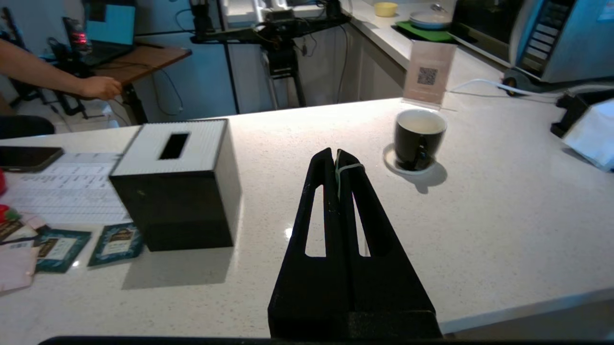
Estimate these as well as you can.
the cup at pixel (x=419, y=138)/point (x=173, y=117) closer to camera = the cup at pixel (x=419, y=138)
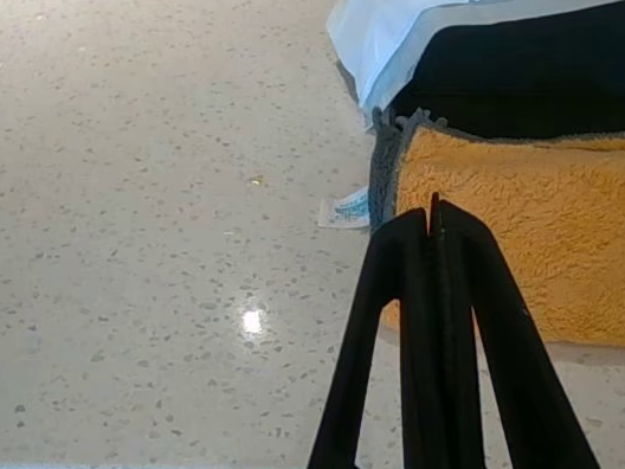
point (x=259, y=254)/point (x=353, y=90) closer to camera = point (x=259, y=254)
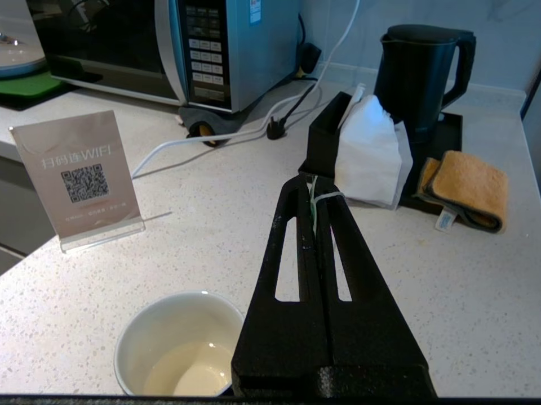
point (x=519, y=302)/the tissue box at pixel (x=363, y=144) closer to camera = point (x=519, y=302)
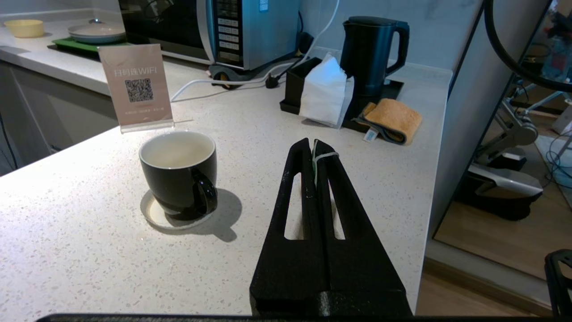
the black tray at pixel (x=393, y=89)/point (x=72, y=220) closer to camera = point (x=72, y=220)
